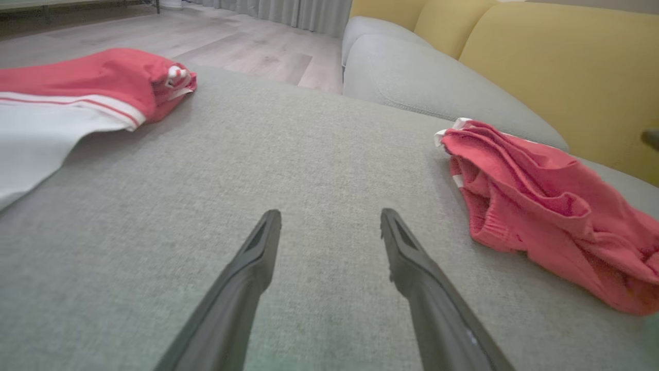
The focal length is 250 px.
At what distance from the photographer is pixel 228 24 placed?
2.39m

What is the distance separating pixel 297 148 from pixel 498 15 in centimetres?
148.1

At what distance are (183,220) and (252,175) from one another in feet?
0.19

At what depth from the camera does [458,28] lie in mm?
1459

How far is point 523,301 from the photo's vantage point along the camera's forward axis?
0.515 ft

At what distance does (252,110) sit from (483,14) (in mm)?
1651

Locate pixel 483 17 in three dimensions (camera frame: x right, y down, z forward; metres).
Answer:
(0.806, -0.943, 1.272)

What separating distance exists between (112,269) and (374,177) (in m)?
0.18

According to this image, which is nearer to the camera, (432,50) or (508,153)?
(508,153)

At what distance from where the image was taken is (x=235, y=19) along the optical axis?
8.768 ft

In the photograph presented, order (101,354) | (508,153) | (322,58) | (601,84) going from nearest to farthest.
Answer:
(101,354), (508,153), (601,84), (322,58)

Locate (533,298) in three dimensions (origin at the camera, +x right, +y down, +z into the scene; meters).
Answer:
(0.134, 0.066, 0.160)

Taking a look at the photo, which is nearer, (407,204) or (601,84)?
(407,204)

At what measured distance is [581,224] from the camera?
0.447 feet

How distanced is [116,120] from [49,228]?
84 millimetres

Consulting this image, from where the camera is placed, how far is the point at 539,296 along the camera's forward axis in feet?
0.53

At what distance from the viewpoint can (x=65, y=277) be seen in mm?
116

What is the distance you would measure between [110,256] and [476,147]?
0.26m

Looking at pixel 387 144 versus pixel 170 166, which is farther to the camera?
pixel 387 144

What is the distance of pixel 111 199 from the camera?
150mm

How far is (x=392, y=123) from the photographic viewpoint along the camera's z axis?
31.5 centimetres

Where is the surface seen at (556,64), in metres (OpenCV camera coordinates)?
(0.728, -0.427, 0.769)

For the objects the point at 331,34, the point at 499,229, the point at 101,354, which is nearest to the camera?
the point at 101,354
